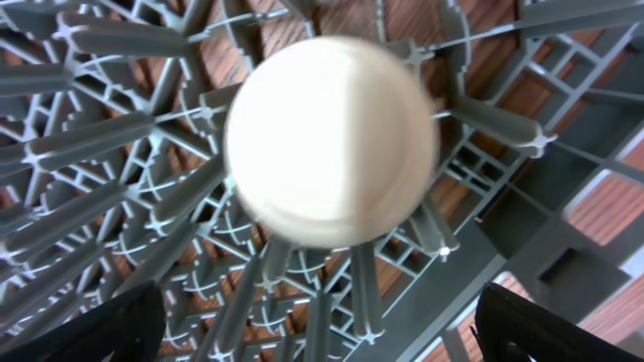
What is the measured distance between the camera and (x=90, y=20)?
12.8 centimetres

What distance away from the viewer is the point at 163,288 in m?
0.240

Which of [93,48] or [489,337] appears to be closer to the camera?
[489,337]

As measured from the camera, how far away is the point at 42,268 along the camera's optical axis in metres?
0.236

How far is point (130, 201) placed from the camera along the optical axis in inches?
8.67

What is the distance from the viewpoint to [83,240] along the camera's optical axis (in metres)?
0.234

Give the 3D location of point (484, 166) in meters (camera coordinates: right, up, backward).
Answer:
(0.103, 0.008, -0.203)

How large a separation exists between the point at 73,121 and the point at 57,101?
0.015 metres

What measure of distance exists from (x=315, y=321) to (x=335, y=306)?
2.9 cm

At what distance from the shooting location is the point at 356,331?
155 millimetres

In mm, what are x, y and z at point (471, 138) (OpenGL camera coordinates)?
(92, 25, -197)

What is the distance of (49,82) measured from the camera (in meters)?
0.179

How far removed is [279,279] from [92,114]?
0.160m

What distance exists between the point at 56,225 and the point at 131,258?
67 mm

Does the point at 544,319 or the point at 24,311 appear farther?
the point at 24,311

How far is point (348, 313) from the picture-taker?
23.9 cm

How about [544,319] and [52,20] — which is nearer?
[544,319]
